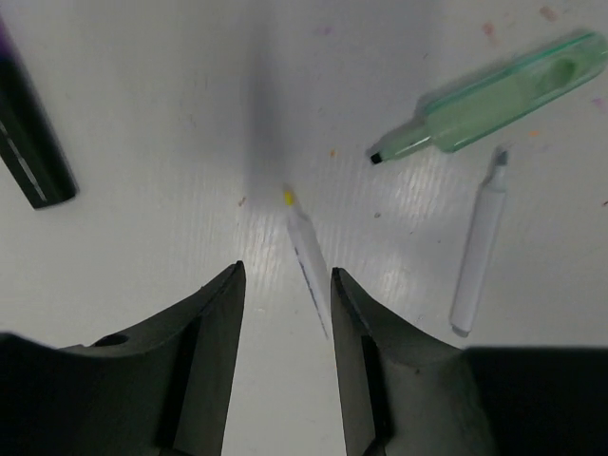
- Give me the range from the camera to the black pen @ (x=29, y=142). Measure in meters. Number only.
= 0.185
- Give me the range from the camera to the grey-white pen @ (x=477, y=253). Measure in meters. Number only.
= 0.214
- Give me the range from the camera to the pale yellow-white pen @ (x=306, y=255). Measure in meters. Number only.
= 0.218
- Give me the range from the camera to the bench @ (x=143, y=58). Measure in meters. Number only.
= 0.180
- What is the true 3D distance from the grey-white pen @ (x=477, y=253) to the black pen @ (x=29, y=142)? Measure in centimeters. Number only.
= 24.7
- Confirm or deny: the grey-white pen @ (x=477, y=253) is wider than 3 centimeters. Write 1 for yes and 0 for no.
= 0
